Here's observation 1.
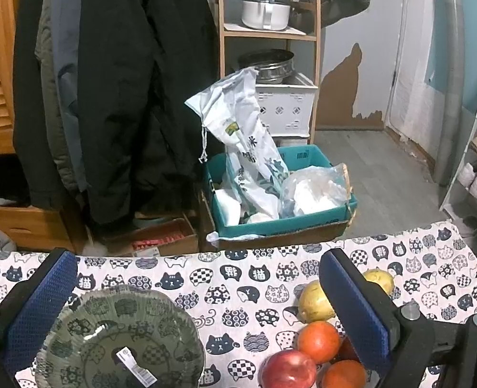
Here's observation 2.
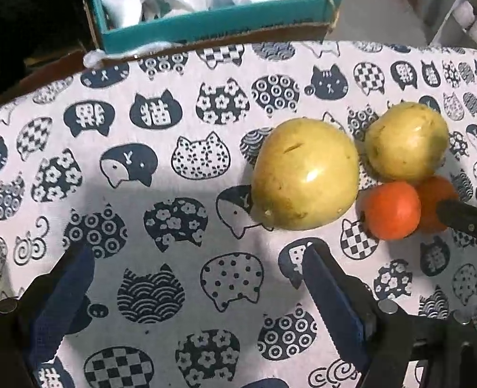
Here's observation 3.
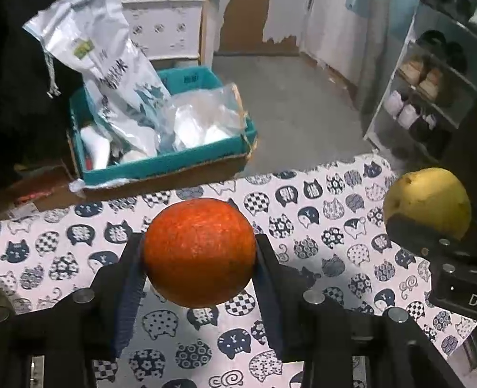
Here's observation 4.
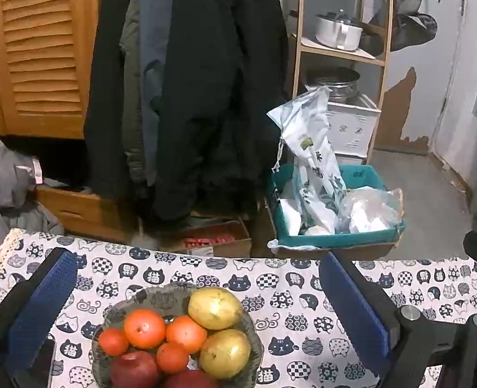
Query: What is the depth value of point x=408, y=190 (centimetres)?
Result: roughly 148.3 centimeters
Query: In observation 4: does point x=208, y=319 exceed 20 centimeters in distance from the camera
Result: yes
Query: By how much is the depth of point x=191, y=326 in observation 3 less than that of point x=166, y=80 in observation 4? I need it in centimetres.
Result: 22.7 centimeters
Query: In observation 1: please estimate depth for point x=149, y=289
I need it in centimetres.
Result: roughly 46.7 centimeters
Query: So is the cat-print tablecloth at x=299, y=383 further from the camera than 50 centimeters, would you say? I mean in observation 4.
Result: no
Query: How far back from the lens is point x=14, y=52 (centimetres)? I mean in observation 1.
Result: roughly 45.5 centimeters
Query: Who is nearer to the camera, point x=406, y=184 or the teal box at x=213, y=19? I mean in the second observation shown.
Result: point x=406, y=184
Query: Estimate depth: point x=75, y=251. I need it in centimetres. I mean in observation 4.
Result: roughly 50.6 centimeters
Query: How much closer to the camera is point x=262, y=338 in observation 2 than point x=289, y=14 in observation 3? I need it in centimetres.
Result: 139.1 centimeters
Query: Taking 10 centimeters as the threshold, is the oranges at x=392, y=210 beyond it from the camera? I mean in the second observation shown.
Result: yes
